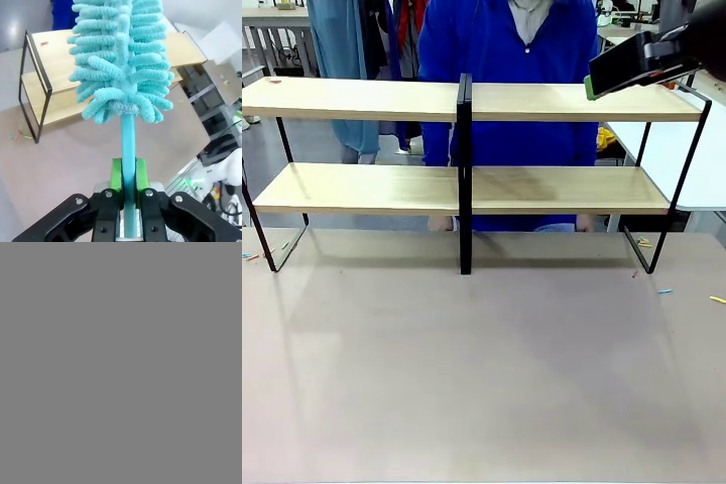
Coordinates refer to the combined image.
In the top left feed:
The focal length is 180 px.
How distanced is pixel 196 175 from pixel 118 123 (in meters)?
0.660

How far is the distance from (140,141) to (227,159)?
57.9 centimetres

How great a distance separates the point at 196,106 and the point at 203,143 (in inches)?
73.01

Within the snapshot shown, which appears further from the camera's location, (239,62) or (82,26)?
(239,62)

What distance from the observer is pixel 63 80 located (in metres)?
0.410

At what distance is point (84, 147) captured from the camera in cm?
73.0

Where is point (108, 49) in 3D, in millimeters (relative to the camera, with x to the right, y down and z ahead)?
(-9, -46, 112)

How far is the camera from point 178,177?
1093 mm

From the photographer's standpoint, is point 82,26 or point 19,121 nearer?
point 82,26

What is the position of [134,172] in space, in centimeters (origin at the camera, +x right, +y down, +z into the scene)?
(0.9, 3.5, 12.2)

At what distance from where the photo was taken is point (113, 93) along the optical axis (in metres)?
0.108

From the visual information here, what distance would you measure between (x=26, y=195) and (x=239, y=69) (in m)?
3.461

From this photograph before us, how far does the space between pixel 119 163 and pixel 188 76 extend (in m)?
3.227

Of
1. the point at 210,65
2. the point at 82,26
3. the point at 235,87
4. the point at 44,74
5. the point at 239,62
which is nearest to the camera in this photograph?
the point at 82,26

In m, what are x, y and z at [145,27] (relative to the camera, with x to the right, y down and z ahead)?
(0.016, -0.063, 0.113)

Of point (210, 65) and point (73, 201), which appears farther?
point (210, 65)

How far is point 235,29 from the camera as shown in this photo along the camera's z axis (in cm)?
252.1

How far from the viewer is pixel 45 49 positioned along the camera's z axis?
0.417m

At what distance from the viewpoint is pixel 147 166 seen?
33.22 inches

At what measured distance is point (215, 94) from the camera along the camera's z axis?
3272 millimetres

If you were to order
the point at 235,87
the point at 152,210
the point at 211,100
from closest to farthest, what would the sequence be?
the point at 152,210, the point at 235,87, the point at 211,100

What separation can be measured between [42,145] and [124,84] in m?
0.625

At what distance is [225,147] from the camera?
2.329 m
